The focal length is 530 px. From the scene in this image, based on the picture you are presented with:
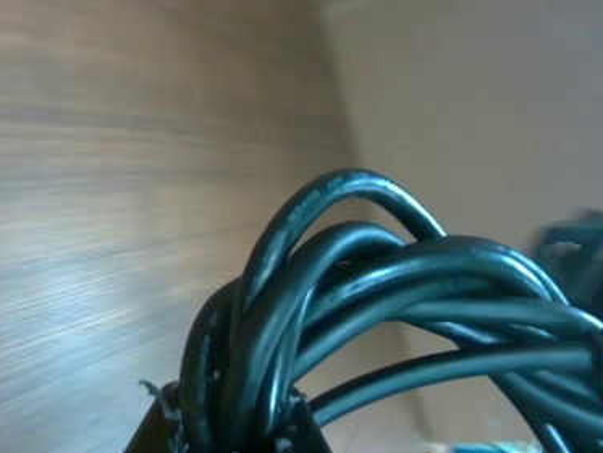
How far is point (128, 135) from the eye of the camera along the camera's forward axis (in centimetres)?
41.9

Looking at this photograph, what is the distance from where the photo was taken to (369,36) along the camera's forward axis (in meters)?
0.895

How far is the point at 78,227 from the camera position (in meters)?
0.352

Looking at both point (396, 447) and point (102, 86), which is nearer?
point (102, 86)

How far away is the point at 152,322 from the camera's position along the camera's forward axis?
400mm

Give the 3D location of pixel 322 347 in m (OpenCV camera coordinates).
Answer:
(0.004, 0.022, 0.097)

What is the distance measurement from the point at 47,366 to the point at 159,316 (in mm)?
109

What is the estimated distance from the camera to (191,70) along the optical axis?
0.523 metres

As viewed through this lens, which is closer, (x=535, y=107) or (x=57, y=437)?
(x=57, y=437)

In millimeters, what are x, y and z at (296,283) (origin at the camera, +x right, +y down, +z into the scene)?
(-1, 10, 92)

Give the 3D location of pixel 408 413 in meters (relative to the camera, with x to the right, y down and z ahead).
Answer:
(0.171, 0.305, 0.883)

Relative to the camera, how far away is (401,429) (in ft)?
2.750

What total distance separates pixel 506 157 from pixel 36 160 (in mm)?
706

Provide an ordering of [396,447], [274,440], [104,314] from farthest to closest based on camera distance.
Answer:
[396,447] → [104,314] → [274,440]

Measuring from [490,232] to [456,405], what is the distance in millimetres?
306

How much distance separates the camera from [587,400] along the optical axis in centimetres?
12.6

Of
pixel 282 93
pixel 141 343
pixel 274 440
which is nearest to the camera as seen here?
pixel 274 440

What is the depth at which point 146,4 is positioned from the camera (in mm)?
476

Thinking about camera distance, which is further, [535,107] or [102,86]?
[535,107]

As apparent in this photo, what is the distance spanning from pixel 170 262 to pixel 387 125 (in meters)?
0.573

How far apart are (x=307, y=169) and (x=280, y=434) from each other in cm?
65.9

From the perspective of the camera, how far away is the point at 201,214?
486 millimetres

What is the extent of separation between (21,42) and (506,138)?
2.315 feet
